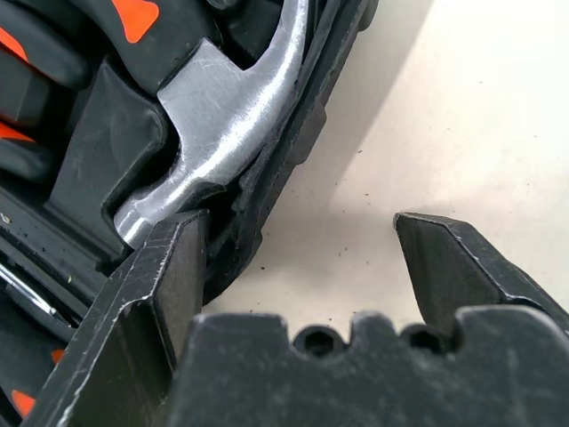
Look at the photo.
Judging by eye, the steel hammer at pixel (226, 111) is 9.4 cm from the camera.
Going straight from pixel (93, 239) to the steel hammer at pixel (226, 111) covers 6.2 cm.
Pixel (224, 245) has a depth from the camera of 11.1 cm.
In camera coordinates, pixel (20, 140) has a depth of 11.3 cm.
The distance between the lens and pixel (116, 217) is 10.7 cm.
The z-distance from the camera to pixel (441, 96) is 10.3 cm.
From the viewpoint of this photo, pixel (93, 239) is 11.3 cm away.
In this image, the depth of pixel (412, 60) is roughly 10.5 cm.
